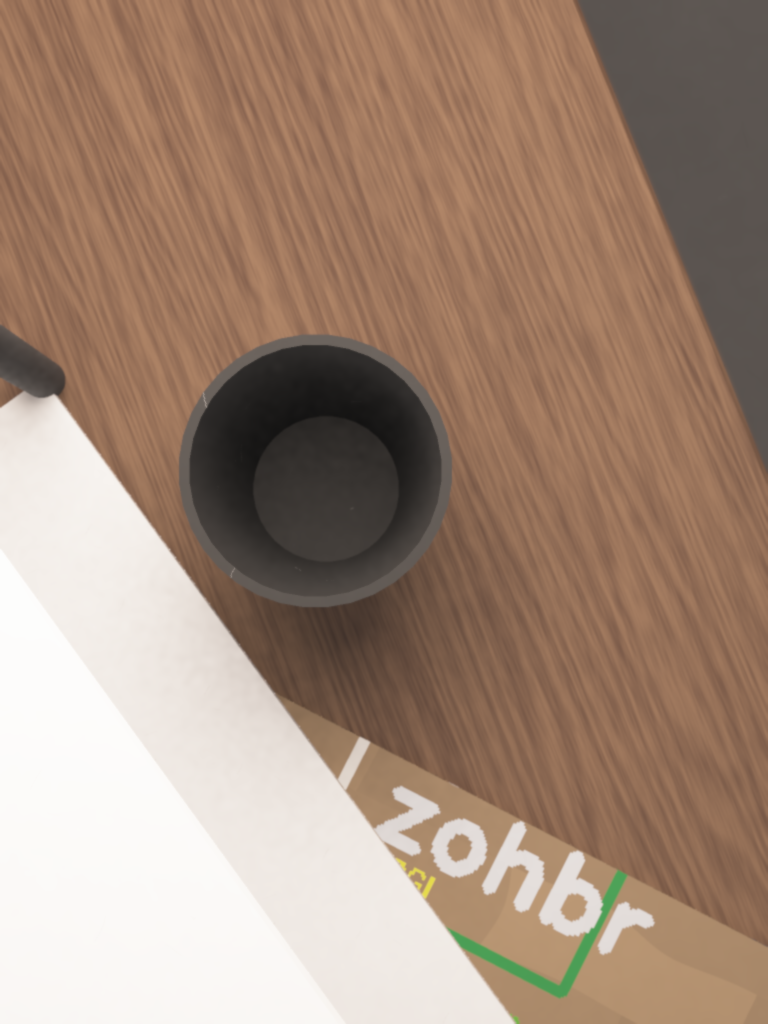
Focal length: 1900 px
[INFO] depth gap point (747,189) vs point (11,835) (centimetres): 116.9
[INFO] nearest to cam (point (406,459)|point (51,756)): point (51,756)
[INFO] camera-to-cup near (315,470) distance (centimetres): 62.8
[INFO] point (117,544) depth estimate (centimetres): 62.2
[INFO] depth of point (483,120) (centimetres): 63.7
